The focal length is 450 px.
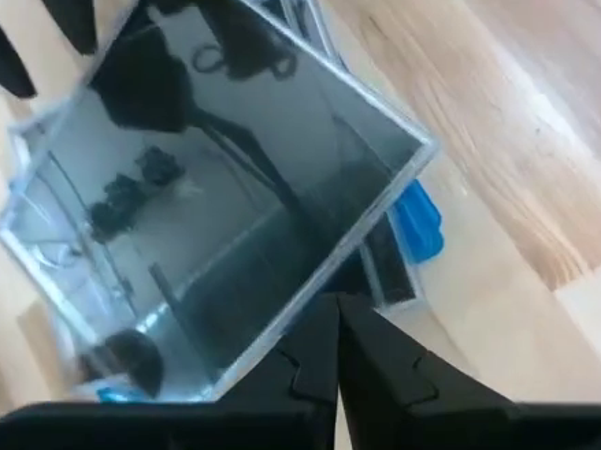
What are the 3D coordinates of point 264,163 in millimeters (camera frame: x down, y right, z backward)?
(-21, -12, -152)

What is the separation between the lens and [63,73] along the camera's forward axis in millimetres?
267

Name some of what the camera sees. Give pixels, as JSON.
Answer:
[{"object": "top clear case", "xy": [216, 190]}]

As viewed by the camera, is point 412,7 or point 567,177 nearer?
point 567,177

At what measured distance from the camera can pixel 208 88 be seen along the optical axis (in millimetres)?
157

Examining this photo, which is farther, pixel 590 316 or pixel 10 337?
pixel 10 337

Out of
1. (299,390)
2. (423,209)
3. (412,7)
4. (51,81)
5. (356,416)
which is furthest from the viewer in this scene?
(51,81)

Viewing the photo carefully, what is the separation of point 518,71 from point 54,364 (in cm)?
29.5

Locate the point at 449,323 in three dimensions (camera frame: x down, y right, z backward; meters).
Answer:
(0.043, 0.065, -0.193)

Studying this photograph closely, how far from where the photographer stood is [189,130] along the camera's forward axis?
0.523ft

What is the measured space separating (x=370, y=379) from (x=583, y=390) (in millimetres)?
150

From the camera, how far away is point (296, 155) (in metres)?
0.15

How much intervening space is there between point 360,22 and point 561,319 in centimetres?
15.6

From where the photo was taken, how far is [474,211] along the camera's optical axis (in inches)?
7.49

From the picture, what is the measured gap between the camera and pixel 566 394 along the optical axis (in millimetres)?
177

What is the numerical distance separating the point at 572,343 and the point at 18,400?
31.2 centimetres

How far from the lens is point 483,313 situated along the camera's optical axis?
18.8cm

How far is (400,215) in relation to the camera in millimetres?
171
